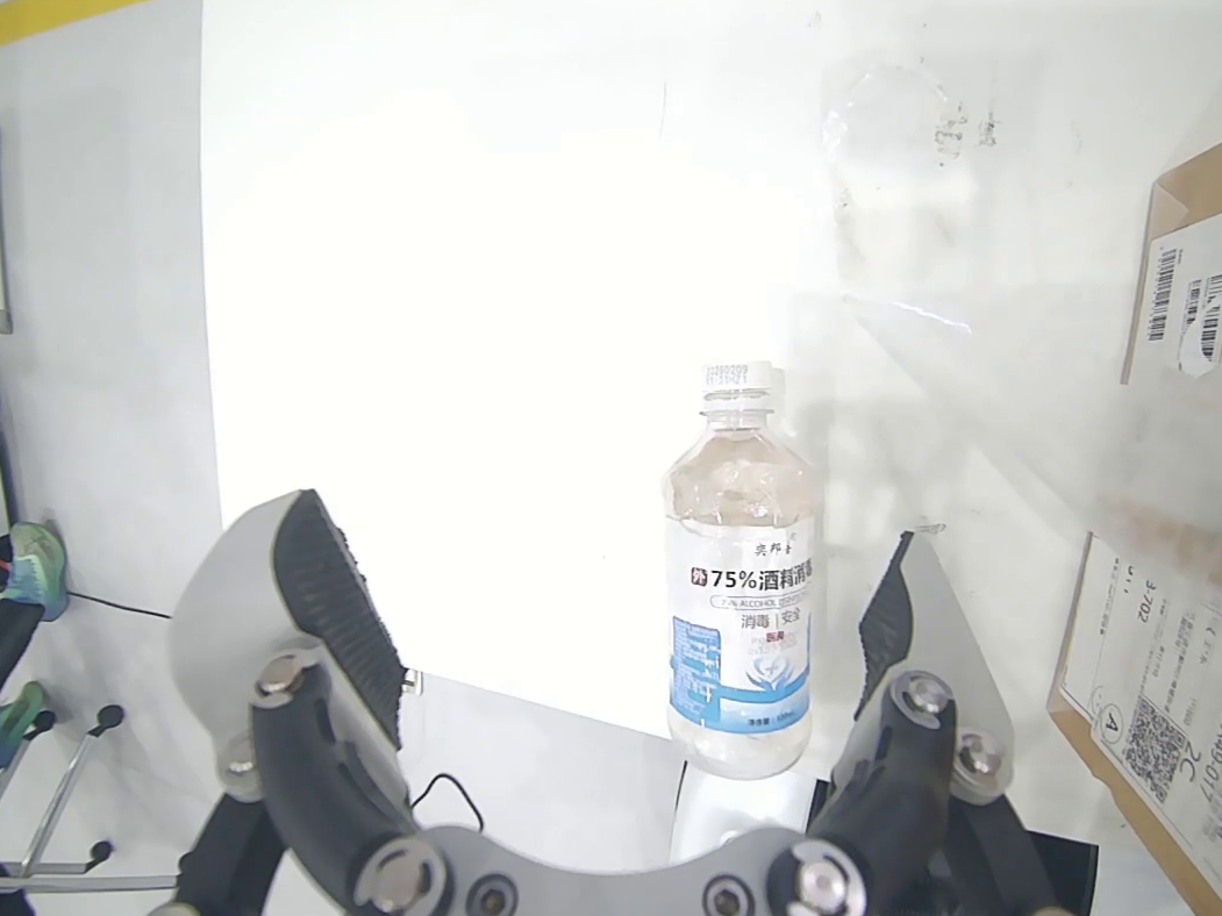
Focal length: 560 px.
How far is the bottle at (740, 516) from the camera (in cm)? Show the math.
Actual span ≈ 17.4 cm
Endpoints: (740, 364), (740, 778)
Span in pixels = 778 - 364 = 414 px
Distance = focal length × actual span / span in pixels = 560 × 17.4 / 414 = 23.5 cm
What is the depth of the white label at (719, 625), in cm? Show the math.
Actual span ≈ 5.7 cm
Endpoints: (671, 625), (809, 625)
Span in pixels = 809 - 671 = 138 px
Distance = focal length × actual span / span in pixels = 560 × 5.7 / 138 = 23.1 cm
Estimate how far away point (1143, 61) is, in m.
0.19
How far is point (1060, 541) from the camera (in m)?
0.24
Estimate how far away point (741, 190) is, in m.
0.24
